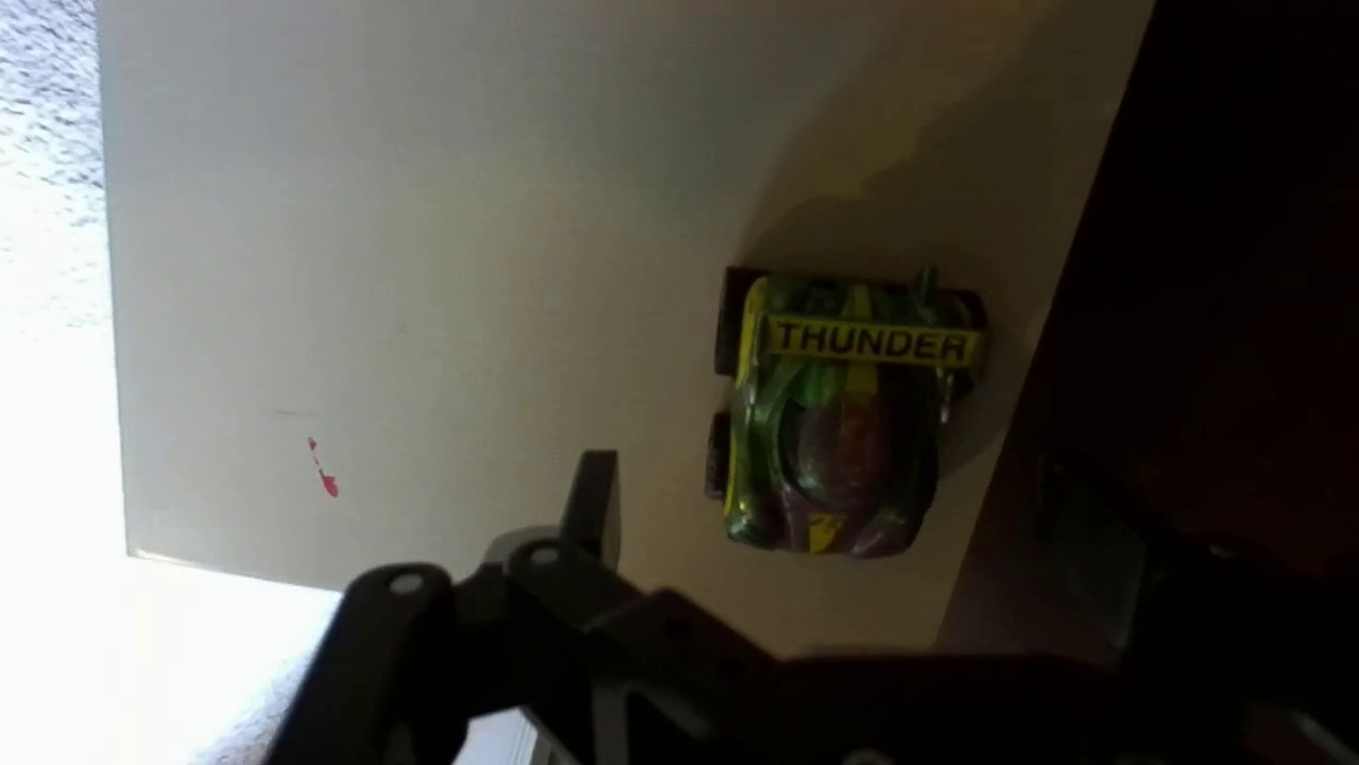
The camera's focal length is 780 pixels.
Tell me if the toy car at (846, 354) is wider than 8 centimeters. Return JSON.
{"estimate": false}
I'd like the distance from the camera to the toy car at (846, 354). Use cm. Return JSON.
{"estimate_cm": 18.0}
